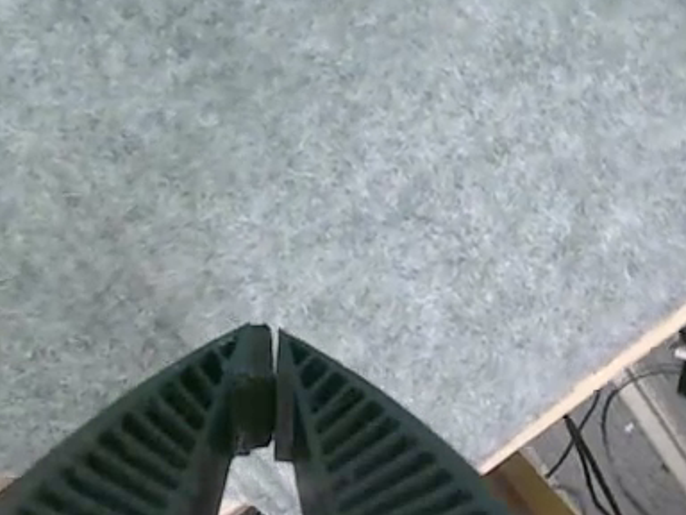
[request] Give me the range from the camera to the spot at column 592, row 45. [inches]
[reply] roughly 9.4 in
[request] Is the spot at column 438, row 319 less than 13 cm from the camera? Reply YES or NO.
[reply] NO
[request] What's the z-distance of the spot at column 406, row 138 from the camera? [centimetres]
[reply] roughly 23.5 cm
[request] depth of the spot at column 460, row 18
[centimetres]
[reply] roughly 23.0 cm
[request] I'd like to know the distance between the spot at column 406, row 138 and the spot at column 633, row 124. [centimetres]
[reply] roughly 7.1 cm
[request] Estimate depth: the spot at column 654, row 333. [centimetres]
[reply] roughly 26.4 cm
